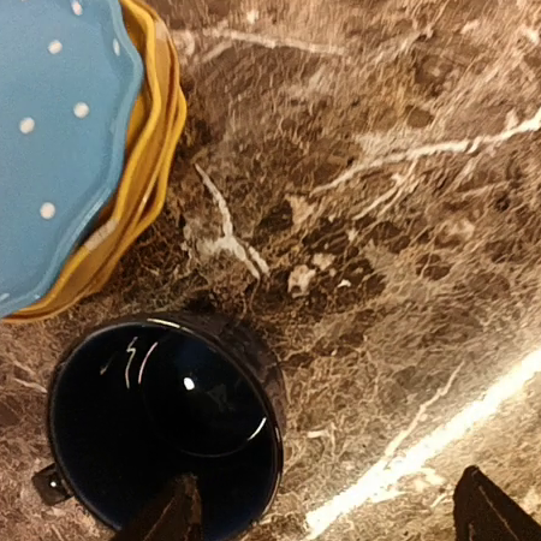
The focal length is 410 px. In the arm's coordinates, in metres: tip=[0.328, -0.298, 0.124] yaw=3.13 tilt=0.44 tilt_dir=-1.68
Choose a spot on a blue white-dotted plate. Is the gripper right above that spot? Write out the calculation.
Blue white-dotted plate: at (45, 66)
Where the gripper would land: (317, 385)
Gap right in the picture ≈ -0.133 m
Gap up in the picture ≈ 0.160 m
Picture right, in the arm's axes = (cos(yaw), sin(yaw)) = (cos(3.13), sin(3.13)) = (-1.000, 0.012)
Picture up, in the arm's axes = (-sin(yaw), cos(yaw)) = (-0.012, -1.000)
Move = gap right * picture right + gap up * picture up = -0.133 * (-1.000, 0.012) + 0.160 * (-0.012, -1.000) = (0.131, -0.162) m
Target = tip + move = (0.328, -0.298) + (0.131, -0.162) = (0.459, -0.460) m
Distance to move = sqrt(0.131^2 + (-0.162)^2) = 0.208 m
Lined up (within 0.02 m)? 0.208 >= 0.02, so no
